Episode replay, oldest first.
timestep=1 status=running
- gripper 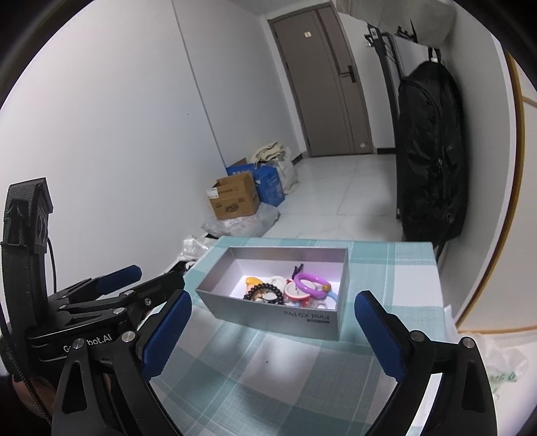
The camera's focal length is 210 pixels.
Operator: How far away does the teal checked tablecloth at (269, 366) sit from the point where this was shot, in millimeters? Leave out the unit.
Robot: 199
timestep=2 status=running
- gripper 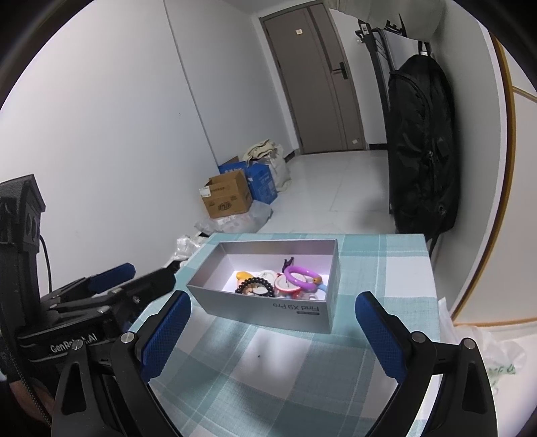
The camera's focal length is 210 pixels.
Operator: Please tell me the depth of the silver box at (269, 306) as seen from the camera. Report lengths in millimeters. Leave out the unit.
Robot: 206
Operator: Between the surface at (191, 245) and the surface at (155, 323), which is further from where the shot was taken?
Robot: surface at (191, 245)
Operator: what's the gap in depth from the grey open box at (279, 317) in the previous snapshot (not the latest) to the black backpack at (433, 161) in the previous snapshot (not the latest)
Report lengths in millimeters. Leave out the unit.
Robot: 90
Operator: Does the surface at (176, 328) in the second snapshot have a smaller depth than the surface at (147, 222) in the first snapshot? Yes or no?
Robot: yes
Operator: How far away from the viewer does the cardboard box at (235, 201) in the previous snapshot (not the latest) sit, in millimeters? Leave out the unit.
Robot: 1199
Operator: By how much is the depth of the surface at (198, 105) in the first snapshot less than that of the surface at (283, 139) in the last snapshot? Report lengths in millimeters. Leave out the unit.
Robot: 1139
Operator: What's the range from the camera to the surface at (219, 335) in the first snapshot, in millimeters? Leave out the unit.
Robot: 252
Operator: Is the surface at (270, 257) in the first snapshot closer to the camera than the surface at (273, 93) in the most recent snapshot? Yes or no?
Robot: yes
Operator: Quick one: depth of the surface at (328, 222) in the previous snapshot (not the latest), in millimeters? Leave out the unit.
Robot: 1185
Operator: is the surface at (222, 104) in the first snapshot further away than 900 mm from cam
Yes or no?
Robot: yes
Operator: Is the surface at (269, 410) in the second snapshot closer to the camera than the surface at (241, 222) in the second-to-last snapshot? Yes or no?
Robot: yes
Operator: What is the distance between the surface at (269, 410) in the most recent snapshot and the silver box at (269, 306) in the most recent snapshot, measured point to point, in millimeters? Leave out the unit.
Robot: 113
